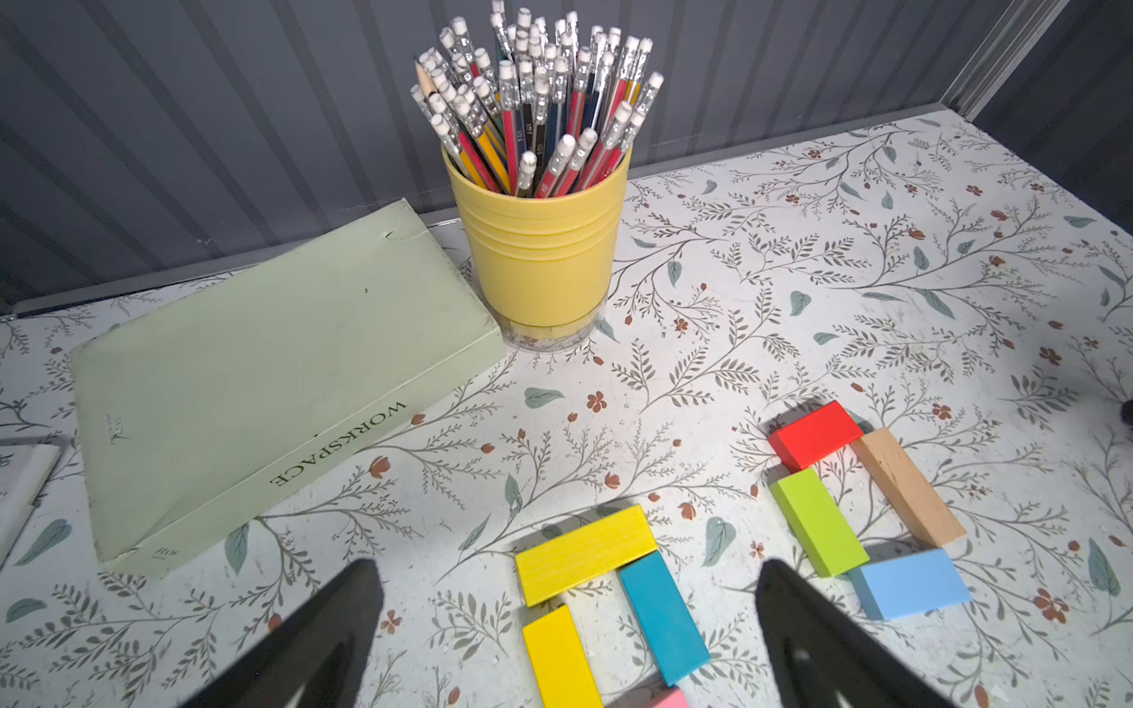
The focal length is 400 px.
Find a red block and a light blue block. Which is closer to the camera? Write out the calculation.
Red block: pixel (828, 429), depth ≈ 29.8 cm
Light blue block: pixel (903, 586), depth ≈ 24.6 cm
Compare the depths: 24.6 < 29.8
Closer: light blue block
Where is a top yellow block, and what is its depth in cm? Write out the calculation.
Position in the image: (611, 541)
Endpoints: (521, 581), (648, 526)
Apparent size = √((648 - 521)² + (581 - 526)²) = 138 px
Physical size ≈ 8.8 cm
Distance from the camera = focal length · physical size / apparent size = 400 · 8.8 / 138 = 25.5 cm
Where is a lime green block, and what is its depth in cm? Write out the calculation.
Position in the image: (824, 532)
Endpoints: (797, 536), (840, 512)
Apparent size = √((840 - 797)² + (536 - 512)²) = 49 px
Physical size ≈ 3.3 cm
Distance from the camera = focal length · physical size / apparent size = 400 · 3.3 / 49 = 26.9 cm
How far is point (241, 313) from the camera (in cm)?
31.5
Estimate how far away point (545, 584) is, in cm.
24.8
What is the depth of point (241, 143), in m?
0.360
